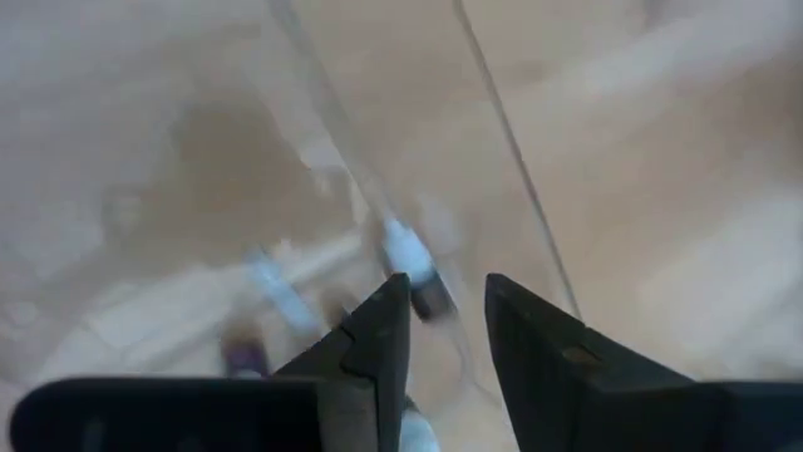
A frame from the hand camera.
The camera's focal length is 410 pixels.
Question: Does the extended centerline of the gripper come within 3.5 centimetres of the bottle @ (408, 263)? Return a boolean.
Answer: True

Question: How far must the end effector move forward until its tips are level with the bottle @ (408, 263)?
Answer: 5.5 centimetres.

